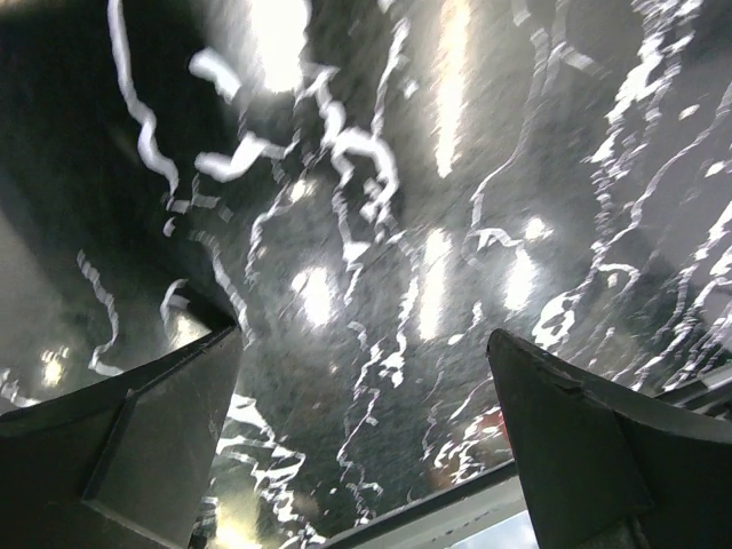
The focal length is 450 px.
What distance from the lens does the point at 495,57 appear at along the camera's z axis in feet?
0.393

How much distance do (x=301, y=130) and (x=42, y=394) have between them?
11.4 centimetres

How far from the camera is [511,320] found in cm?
21.3

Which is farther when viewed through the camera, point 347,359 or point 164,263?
point 347,359

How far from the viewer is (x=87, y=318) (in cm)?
12.5

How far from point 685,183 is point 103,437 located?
229 millimetres

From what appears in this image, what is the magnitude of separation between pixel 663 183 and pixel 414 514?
0.308 meters

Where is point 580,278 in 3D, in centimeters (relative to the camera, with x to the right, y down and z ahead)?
(10.2, 0.0, 21.2)

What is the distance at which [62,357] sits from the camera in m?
0.131

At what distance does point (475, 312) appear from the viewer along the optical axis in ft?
0.647

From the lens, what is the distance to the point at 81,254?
113 millimetres

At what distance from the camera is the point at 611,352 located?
29.0 cm

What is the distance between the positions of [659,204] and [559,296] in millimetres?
59

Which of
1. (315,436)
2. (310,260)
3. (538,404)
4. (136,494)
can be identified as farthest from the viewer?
(315,436)

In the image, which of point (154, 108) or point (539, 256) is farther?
point (539, 256)

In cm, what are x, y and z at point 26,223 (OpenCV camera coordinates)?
(-7.9, -1.3, 10.3)

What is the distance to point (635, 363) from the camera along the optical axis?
1.054ft

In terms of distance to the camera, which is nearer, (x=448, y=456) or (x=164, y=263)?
(x=164, y=263)

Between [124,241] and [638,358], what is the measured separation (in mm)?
334

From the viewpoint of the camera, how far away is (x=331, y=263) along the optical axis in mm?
146

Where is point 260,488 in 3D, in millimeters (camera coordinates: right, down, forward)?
(-56, 110, 231)

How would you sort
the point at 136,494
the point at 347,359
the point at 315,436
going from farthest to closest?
the point at 315,436, the point at 347,359, the point at 136,494
